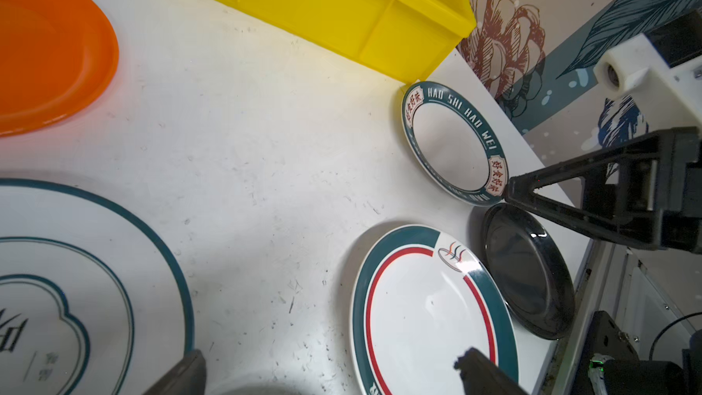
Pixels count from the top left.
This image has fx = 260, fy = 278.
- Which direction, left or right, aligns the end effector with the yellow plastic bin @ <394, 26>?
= right
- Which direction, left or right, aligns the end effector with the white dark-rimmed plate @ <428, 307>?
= right
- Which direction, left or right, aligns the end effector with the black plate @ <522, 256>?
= right
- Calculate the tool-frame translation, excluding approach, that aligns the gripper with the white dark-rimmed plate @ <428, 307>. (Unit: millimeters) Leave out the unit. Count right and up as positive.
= [92, -100]
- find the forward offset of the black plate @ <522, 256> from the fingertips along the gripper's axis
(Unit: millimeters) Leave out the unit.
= 211
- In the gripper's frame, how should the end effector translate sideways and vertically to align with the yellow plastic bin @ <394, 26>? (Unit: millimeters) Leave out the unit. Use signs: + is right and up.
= [75, 132]
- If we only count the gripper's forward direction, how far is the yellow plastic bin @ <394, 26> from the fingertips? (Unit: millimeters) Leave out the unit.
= 310
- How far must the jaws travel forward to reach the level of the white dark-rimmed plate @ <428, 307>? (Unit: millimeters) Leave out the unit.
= 122
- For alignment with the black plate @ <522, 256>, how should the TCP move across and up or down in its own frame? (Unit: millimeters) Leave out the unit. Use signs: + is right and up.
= [242, -111]
